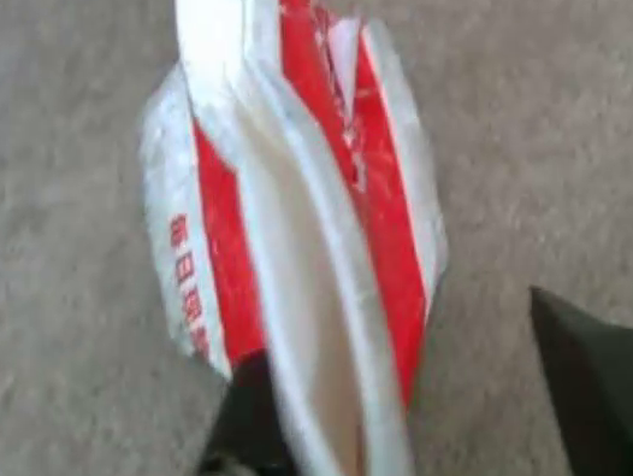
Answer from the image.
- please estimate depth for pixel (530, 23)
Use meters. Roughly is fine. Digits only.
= 0.19
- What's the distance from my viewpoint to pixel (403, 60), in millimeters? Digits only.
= 192
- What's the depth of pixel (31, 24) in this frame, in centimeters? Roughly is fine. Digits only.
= 21
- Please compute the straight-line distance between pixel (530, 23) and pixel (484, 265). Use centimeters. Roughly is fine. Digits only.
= 7
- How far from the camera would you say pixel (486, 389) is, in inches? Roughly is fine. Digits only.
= 6
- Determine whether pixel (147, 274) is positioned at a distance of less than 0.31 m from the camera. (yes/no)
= yes
